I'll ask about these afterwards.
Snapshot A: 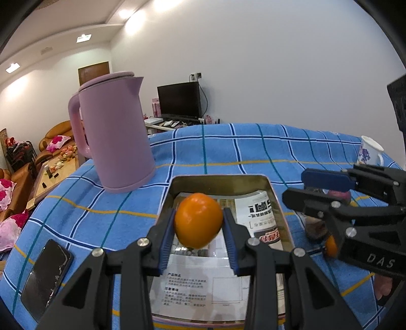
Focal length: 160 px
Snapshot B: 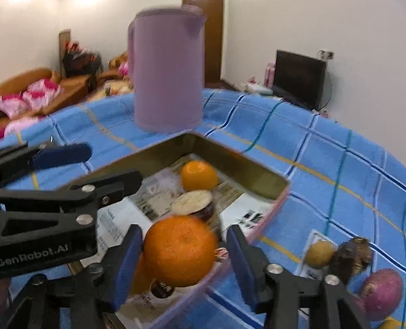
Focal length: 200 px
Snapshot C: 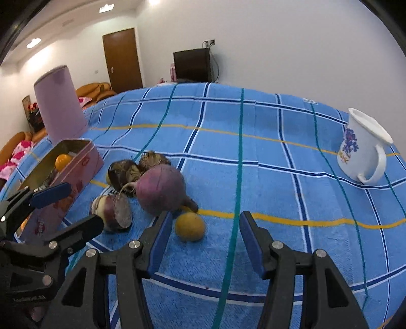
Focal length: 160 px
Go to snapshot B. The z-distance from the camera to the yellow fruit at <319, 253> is 0.15m.
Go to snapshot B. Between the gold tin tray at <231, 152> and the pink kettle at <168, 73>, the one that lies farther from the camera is the pink kettle.
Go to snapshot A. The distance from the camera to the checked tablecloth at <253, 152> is 0.36m.
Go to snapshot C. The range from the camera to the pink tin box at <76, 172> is 0.17m.
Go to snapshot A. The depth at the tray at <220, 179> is 0.24m.
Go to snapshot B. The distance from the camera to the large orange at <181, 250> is 0.10m.
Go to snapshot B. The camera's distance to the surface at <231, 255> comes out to 0.09m.
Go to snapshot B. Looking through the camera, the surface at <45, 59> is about 2.53m away.
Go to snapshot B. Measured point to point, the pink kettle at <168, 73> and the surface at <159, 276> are 0.30m apart.
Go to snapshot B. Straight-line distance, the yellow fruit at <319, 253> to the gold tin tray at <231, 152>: 0.15m.
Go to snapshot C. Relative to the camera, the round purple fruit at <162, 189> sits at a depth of 0.13m.
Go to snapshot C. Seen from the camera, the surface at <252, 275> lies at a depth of 0.10m.
